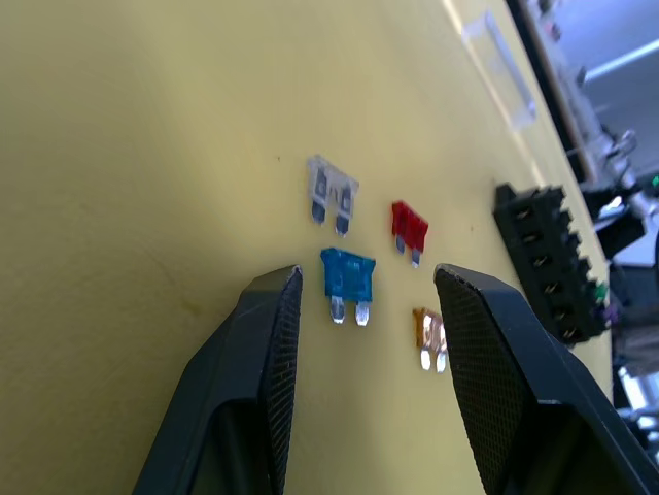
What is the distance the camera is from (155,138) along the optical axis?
0.271 ft

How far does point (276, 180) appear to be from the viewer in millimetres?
104

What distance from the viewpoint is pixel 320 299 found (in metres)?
0.10

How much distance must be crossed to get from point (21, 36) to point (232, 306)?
6.1 cm

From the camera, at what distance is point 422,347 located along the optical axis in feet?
0.41

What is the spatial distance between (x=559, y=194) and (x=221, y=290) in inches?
8.15

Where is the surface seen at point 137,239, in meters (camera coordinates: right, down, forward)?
(-0.035, -0.002, 0.073)

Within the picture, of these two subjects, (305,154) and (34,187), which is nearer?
(34,187)

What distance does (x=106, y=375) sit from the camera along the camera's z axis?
0.210ft

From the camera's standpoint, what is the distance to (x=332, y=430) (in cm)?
9.1

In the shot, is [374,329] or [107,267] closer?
[107,267]

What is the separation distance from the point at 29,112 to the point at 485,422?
3.69 inches

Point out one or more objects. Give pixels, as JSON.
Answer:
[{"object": "clear cover", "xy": [501, 64]}]

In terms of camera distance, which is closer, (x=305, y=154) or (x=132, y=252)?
(x=132, y=252)

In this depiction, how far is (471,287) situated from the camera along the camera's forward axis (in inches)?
3.04

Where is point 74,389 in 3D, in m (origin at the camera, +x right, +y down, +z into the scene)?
(-0.038, 0.021, 0.061)

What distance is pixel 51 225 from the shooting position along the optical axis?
6.4 centimetres
